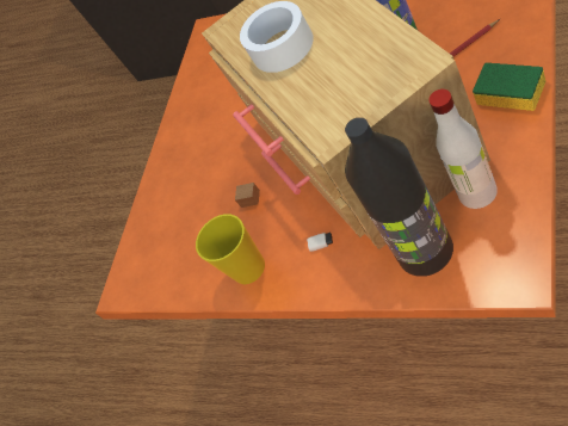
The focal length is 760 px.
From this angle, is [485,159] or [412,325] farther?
[412,325]

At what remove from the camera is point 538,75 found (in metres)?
1.20

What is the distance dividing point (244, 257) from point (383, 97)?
344 mm

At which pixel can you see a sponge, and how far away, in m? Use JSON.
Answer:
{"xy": [510, 86], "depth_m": 1.209}

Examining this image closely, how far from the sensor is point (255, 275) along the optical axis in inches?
49.23

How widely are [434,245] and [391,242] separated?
6.4cm

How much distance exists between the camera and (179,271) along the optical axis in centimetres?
134.1

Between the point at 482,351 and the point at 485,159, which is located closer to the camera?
the point at 485,159

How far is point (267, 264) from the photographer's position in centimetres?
126.8

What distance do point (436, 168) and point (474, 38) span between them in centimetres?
33.0

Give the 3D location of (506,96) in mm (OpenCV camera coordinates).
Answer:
(357, -187, 1204)

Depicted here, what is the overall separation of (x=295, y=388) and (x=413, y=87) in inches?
39.34

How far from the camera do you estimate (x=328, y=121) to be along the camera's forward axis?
1055mm

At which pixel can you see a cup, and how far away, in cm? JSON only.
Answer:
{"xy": [223, 242], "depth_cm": 126.3}

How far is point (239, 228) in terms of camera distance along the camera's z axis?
4.063 ft

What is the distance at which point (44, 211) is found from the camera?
2556mm

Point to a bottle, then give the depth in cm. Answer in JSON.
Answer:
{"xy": [462, 153], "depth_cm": 104.9}

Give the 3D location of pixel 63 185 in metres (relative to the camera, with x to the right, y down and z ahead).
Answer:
(-0.741, -0.093, 2.589)

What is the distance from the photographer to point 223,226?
48.89 inches

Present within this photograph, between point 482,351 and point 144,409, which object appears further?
point 144,409
